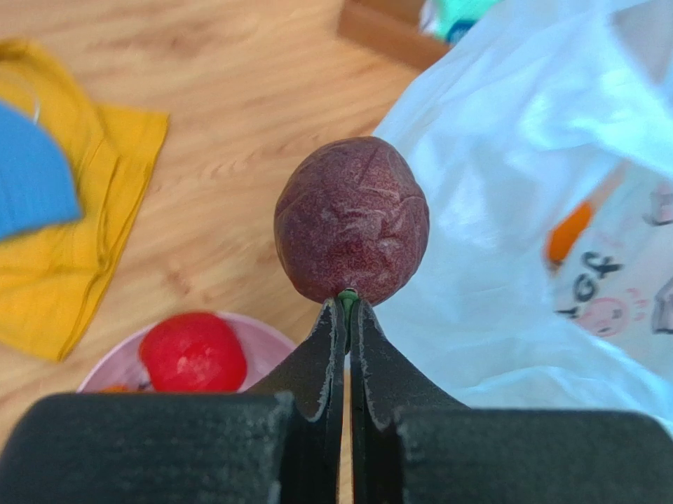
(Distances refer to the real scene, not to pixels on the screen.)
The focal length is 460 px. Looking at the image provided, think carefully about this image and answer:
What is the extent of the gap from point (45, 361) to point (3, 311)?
53 mm

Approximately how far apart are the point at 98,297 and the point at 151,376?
0.118 m

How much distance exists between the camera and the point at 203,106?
1.609ft

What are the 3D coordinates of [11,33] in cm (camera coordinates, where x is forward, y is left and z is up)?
(48.9, 34.2, 23.0)

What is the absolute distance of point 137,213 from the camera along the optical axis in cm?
42.9

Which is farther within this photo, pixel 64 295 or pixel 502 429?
pixel 64 295

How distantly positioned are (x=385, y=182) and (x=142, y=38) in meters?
0.480

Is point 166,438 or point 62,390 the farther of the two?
point 62,390

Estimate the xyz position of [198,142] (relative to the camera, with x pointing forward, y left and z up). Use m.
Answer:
(0.472, 0.142, 0.113)

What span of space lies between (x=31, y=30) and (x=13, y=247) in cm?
26.1

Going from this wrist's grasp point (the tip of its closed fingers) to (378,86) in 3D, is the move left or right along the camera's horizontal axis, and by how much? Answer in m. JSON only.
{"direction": "right", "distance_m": 0.046}

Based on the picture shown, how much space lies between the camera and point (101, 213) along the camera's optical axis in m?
0.414

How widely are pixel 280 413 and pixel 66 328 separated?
408 mm

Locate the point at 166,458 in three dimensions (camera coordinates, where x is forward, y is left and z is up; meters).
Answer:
(0.031, 0.011, -0.014)

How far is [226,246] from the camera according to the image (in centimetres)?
43.2

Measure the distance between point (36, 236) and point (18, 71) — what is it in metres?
0.181

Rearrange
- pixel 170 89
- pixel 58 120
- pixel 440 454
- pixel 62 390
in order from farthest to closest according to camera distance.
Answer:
pixel 170 89
pixel 58 120
pixel 62 390
pixel 440 454

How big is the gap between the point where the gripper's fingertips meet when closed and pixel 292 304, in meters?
0.276

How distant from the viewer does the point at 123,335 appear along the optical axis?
0.386m

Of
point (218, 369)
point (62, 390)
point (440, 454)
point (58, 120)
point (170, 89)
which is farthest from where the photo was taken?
point (170, 89)

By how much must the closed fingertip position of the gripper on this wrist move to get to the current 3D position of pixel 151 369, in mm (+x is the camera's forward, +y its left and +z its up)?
(164, 130, -60)

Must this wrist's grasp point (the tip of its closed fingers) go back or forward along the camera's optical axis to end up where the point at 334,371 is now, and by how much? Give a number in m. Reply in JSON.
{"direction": "back", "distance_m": 0.060}

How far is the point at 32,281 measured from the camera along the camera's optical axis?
1.264 feet

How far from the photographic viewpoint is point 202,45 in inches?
20.59

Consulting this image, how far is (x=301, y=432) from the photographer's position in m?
0.040

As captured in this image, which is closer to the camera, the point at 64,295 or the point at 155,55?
the point at 64,295

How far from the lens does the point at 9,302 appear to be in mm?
377
